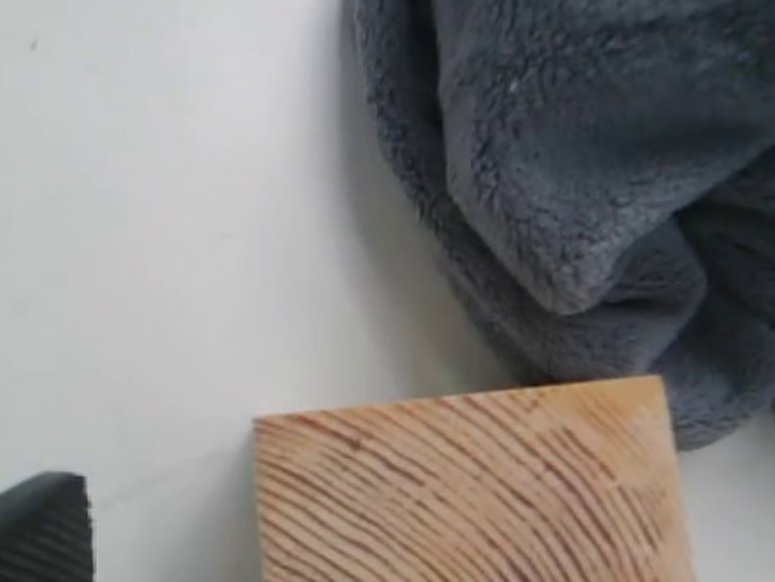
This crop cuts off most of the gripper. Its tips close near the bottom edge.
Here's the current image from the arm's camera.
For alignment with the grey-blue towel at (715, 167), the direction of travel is right.
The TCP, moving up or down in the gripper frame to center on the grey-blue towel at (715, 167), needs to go 4 cm up.
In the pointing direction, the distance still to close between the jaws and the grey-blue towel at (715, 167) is 8 cm.
